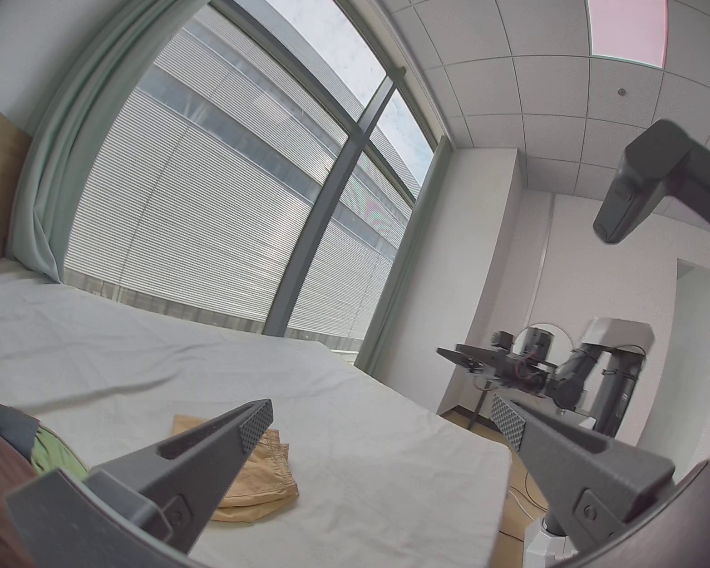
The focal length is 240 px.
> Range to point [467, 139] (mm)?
Somewhere near 2313 mm.
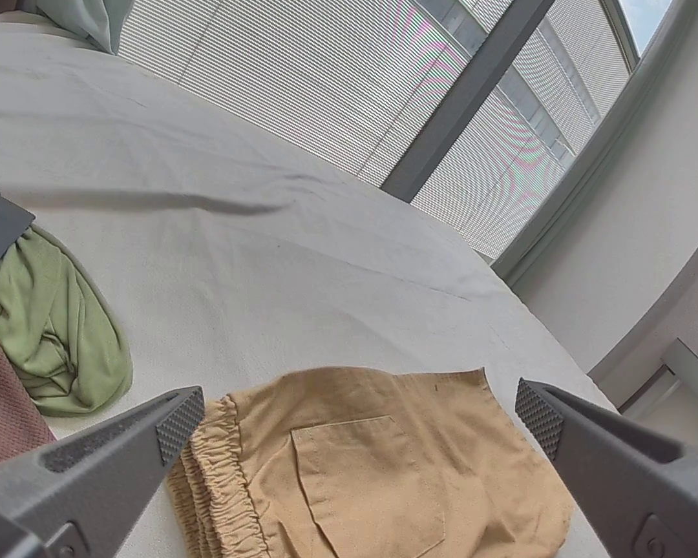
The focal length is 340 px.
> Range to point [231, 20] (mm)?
Somewhere near 818 mm.
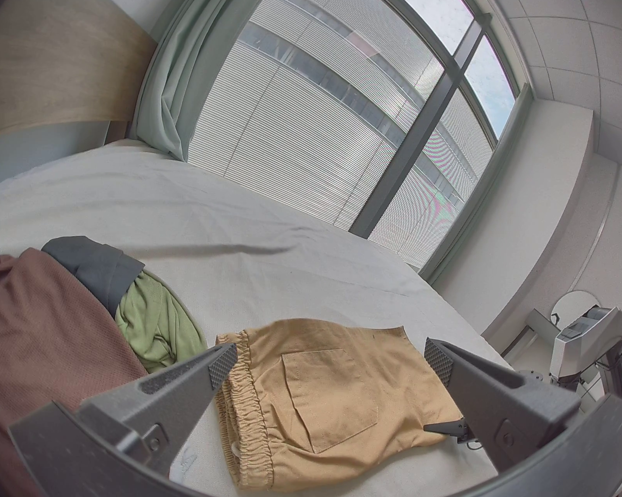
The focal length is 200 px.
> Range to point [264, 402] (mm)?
Somewhere near 160 mm.
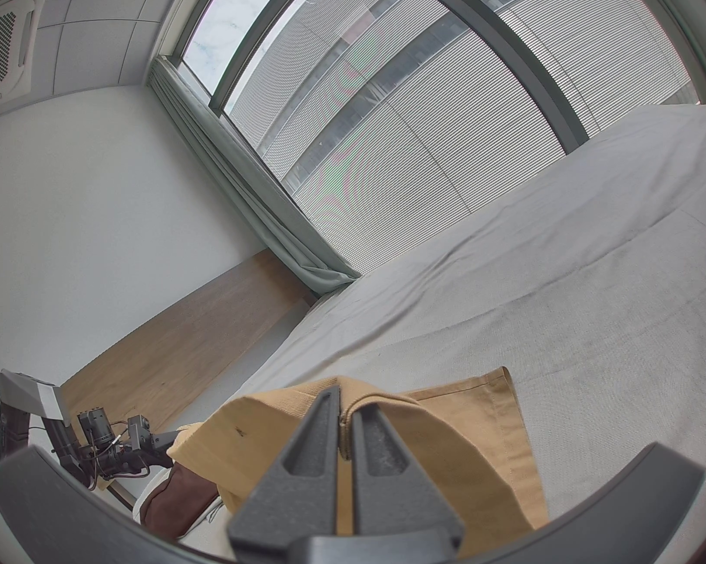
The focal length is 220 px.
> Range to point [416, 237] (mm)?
Somewhere near 1105 mm.
